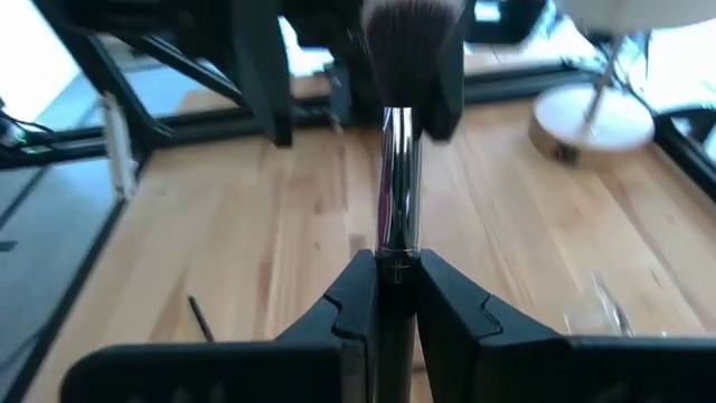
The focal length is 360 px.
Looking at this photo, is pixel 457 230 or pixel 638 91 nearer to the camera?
pixel 457 230

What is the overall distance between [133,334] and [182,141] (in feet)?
1.052

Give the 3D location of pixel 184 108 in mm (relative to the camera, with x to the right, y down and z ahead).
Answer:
(-318, -167, 636)

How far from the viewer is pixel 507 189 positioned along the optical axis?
44.4 cm

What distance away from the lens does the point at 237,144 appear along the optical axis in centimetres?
57.0

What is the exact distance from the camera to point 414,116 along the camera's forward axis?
0.093 meters

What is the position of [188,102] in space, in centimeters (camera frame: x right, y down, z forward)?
(-31.9, -18.1, 65.3)

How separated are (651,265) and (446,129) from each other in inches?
15.09

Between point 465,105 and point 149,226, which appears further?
point 465,105

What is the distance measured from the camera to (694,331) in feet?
1.019

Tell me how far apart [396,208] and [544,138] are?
441mm

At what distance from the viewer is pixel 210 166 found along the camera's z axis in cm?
54.4

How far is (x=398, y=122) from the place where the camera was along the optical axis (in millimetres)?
93

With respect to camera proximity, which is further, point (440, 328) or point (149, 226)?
point (149, 226)

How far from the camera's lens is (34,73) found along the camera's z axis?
266.6cm

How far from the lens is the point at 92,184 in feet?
1.823

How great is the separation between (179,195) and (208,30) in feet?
1.464
